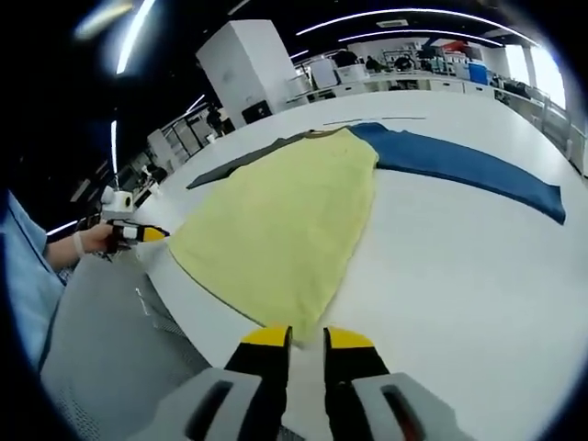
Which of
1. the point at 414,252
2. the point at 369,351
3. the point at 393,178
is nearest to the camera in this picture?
the point at 369,351

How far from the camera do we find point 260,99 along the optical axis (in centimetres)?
223.2

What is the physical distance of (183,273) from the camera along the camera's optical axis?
241mm

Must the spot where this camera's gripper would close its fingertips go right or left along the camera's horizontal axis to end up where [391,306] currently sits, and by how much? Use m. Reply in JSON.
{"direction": "right", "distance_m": 0.050}

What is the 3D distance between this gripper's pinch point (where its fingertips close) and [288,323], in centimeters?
2.8

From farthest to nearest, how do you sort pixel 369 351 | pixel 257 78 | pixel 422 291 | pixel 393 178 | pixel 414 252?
pixel 257 78, pixel 393 178, pixel 414 252, pixel 422 291, pixel 369 351

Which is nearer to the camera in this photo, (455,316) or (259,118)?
(455,316)

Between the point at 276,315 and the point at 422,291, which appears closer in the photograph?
the point at 422,291

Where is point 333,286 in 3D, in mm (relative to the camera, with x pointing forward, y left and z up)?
(145, -23, -39)

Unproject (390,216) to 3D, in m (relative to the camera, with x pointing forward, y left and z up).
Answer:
(0.171, -0.082, 0.018)

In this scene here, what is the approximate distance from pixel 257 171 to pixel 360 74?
2296 mm

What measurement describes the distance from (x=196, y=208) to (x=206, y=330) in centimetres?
31.8

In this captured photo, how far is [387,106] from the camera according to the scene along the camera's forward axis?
0.47 meters

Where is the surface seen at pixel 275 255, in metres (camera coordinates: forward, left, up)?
(0.191, 0.028, -0.021)

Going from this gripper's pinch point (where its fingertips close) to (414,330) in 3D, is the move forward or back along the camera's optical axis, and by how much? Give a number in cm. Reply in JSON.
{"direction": "back", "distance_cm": 2.8}

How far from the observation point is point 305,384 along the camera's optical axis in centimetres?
10.1

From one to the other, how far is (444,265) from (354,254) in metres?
0.08

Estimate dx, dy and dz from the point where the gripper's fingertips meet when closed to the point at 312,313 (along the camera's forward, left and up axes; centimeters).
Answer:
(0.8, 0.4, -0.3)

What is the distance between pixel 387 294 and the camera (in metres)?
0.12

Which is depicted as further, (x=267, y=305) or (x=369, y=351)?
(x=267, y=305)

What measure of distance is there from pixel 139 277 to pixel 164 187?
88.4 centimetres

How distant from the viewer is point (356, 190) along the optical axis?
8.16 inches

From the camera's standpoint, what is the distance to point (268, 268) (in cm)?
18.3

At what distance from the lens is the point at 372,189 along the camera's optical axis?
20.3 centimetres

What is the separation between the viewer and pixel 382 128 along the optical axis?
1.038 ft

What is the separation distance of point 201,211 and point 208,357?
29.6 centimetres

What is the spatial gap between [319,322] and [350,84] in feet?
7.91
